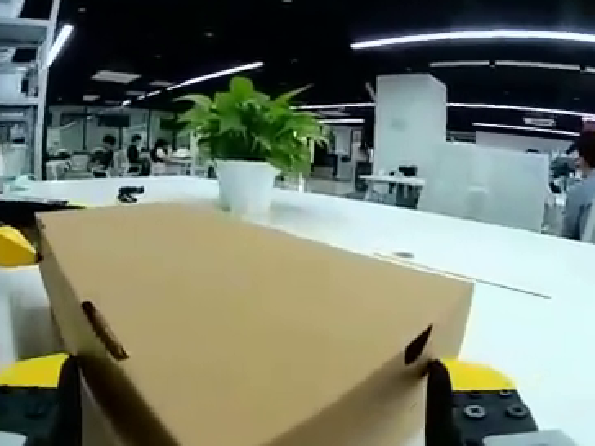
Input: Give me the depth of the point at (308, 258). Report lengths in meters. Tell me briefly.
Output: From the viewpoint of this photo, the point at (308, 258) is 0.176 m away.
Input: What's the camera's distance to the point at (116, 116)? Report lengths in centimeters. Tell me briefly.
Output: From the lens, the point at (116, 116) is about 508.6 cm away.
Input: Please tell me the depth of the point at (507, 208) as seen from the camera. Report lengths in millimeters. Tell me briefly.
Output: From the viewpoint of this photo, the point at (507, 208) is 983 mm away.
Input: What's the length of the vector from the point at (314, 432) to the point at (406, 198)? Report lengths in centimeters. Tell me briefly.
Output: Going straight from the point at (314, 432) to the point at (406, 198) covers 443.0 cm.
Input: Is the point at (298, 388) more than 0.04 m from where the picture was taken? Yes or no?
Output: Yes.
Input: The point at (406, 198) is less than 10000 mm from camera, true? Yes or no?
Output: Yes.
